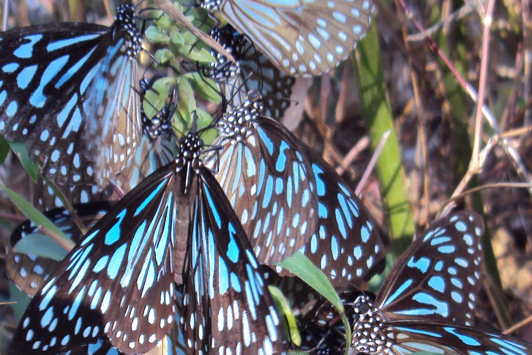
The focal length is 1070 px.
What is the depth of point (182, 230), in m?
0.198
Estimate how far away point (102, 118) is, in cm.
21.8
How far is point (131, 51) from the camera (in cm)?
21.9
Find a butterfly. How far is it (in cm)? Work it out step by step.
Position in the image: (152, 274)
Edges: (36, 295), (259, 272)
Apparent size = sqrt((259 - 36)**2 + (295 - 272)**2) = 224 px
True size ~ 4.2 cm
Depth = focal length * true size / apparent size = 1070 * 4.2 / 224 = 20.1 cm
